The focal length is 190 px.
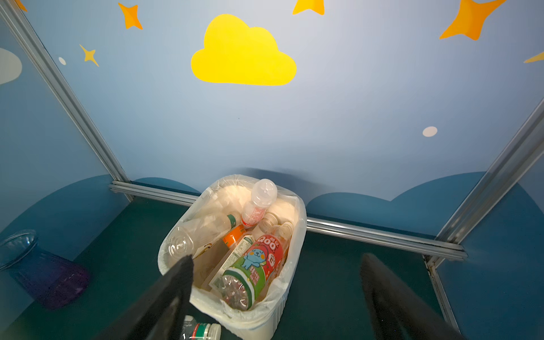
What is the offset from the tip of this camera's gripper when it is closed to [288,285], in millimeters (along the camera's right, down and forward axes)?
(25, 140, 208)

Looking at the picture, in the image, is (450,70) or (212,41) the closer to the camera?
(450,70)

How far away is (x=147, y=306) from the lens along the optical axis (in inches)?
2.49

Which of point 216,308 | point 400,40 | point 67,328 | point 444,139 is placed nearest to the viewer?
point 216,308

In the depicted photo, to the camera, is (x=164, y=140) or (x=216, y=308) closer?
(x=216, y=308)

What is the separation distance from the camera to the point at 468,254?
49.6cm

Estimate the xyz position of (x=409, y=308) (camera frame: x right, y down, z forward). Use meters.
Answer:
(0.045, 0.047, 0.064)

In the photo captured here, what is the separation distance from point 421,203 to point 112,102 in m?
0.947

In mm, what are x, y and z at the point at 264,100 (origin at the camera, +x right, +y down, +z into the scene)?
(-21, -129, 463)

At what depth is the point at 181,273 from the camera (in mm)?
84

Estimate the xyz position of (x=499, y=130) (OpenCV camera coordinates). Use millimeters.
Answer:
(450, -47, 378)

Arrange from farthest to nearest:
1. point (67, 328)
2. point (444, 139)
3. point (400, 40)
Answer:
point (67, 328) → point (444, 139) → point (400, 40)

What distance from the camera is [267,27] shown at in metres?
0.375

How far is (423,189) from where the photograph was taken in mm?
495

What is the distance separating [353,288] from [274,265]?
13.12 inches

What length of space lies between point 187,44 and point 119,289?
68.5 cm

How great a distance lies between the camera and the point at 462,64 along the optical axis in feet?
1.097

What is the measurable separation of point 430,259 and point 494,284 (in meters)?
0.172

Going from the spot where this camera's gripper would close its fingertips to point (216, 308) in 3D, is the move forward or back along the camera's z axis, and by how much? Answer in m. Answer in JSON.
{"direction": "forward", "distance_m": 0.191}

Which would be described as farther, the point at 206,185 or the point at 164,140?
the point at 206,185

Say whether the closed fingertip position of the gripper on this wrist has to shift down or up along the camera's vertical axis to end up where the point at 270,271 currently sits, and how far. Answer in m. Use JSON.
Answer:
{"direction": "down", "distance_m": 0.148}

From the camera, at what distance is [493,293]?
422mm

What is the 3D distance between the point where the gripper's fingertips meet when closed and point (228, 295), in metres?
0.279

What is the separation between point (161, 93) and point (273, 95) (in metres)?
0.319

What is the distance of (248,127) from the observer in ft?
1.705

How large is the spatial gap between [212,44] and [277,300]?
473 mm

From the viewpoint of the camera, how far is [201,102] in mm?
511
